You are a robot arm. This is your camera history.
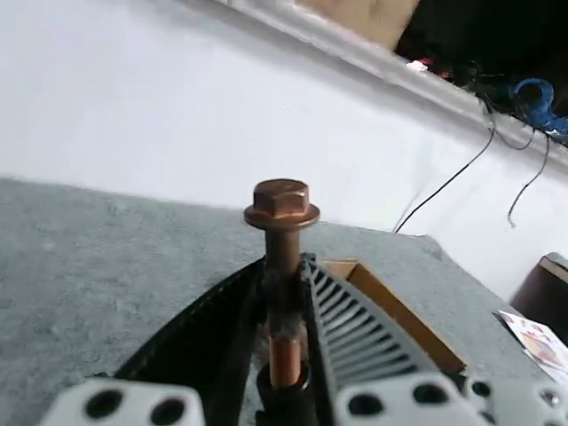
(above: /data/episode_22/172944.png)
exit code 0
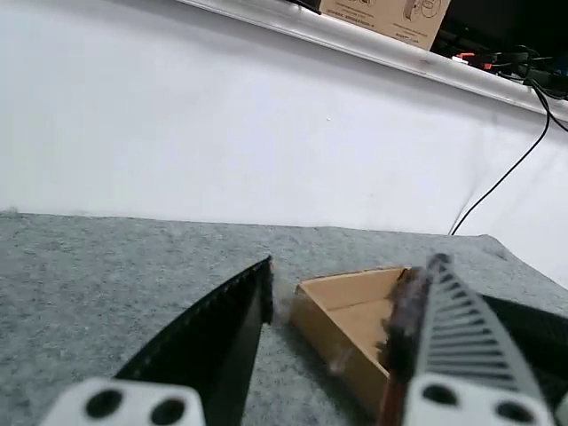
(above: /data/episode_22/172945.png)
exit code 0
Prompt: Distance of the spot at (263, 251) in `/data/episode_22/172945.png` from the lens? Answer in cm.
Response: 47.4

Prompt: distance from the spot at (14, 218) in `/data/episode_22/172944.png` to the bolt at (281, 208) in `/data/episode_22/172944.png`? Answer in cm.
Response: 34.4

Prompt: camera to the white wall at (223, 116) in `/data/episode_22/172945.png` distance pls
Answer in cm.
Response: 45.7

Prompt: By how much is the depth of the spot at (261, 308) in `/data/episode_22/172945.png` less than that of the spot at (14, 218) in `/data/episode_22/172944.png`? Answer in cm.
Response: 23.8

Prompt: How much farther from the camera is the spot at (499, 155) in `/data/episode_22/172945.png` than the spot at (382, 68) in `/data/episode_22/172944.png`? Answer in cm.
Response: 14.4

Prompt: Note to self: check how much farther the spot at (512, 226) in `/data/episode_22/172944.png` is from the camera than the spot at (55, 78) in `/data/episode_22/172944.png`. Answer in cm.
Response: 57.0

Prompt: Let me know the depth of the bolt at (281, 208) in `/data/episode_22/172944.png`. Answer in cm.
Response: 10.7

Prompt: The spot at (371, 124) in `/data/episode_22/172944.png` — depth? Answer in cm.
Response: 60.1

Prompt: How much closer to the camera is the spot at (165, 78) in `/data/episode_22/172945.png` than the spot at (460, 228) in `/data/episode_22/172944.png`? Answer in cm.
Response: 44.5

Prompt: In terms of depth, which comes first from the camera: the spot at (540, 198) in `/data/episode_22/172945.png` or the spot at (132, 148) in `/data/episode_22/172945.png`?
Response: spot at (132, 148) in `/data/episode_22/172945.png`

